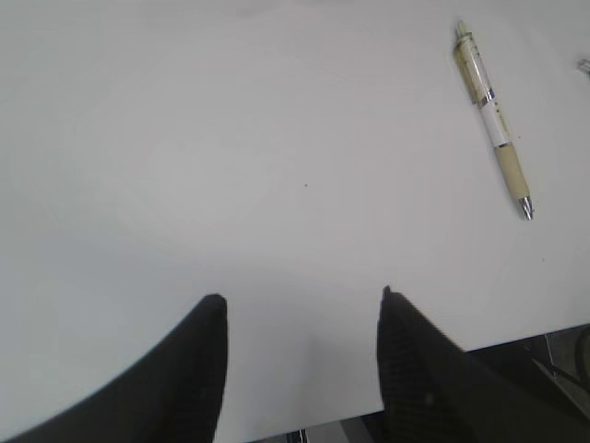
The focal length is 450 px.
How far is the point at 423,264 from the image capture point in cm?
31.4

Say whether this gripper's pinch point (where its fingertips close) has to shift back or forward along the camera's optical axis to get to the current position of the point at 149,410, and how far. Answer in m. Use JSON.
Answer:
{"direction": "back", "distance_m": 0.051}

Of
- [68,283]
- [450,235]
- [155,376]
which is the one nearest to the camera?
[155,376]

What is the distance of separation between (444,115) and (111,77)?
23.3cm

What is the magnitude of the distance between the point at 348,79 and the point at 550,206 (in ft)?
0.56

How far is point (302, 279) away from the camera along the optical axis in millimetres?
307

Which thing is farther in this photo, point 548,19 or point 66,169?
point 548,19

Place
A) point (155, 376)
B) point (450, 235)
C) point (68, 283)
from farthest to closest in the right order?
point (450, 235)
point (68, 283)
point (155, 376)

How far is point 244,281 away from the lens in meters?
0.30

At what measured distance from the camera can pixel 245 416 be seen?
297mm

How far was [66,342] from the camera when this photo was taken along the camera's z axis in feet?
0.96

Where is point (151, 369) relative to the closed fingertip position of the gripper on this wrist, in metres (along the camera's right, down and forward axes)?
(-0.028, -0.002, -0.039)

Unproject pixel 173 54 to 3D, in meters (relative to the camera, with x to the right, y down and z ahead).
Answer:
(-0.084, -0.104, 0.315)

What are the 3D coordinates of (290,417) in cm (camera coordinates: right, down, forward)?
(-0.3, 13.8, 29.8)

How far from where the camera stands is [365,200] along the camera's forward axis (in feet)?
1.03

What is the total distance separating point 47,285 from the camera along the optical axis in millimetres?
295

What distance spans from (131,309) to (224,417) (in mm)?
92

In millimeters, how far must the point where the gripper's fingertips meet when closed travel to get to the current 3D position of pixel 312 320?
190

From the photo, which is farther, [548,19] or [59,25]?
[548,19]

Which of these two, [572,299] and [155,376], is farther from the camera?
[572,299]

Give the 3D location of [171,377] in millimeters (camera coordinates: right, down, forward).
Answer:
(-21, 30, 79)

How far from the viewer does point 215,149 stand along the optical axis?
311 mm

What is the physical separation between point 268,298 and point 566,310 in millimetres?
207

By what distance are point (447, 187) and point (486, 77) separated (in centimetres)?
8.2

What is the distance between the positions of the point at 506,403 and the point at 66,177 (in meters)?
0.30

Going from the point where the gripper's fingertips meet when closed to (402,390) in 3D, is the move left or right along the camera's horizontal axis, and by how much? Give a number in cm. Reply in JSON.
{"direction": "right", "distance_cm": 2.1}

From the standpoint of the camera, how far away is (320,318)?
0.30m
